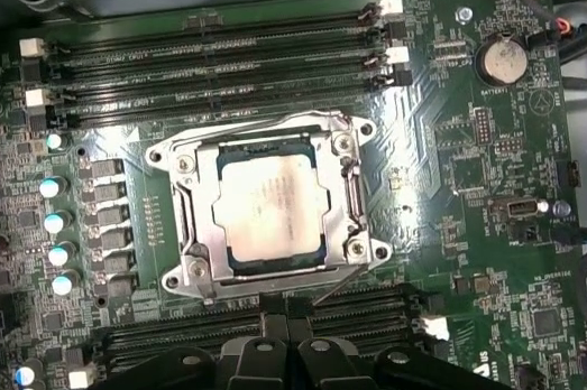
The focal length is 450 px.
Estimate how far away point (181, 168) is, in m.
0.19
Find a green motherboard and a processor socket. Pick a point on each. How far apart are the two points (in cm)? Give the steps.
Green motherboard: at (469, 176), depth ≈ 20.6 cm
Processor socket: at (267, 195), depth ≈ 19.2 cm
Gap across the image ≈ 9.5 cm
Depth gap = 20.6 − 19.2 = 1.4 cm
Total distance = √(gap across the image² + depth gap²) = √(9.5² + 1.4²) = 9.6 cm
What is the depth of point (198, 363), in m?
0.11
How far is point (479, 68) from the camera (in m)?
0.20
